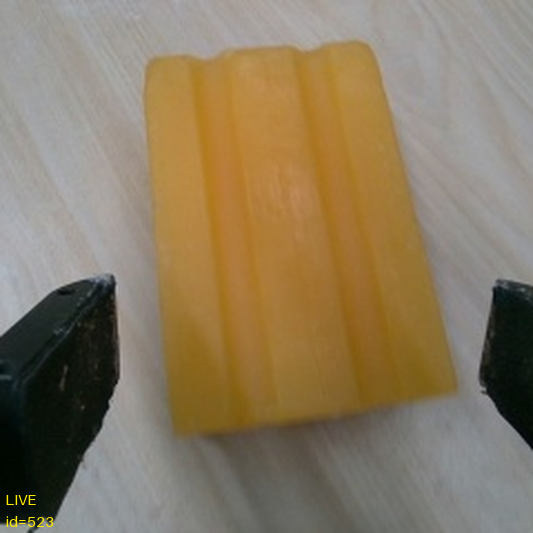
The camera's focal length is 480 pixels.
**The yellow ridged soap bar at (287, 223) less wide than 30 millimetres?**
No.

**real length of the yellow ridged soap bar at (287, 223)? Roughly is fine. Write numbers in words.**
One hundred six millimetres.

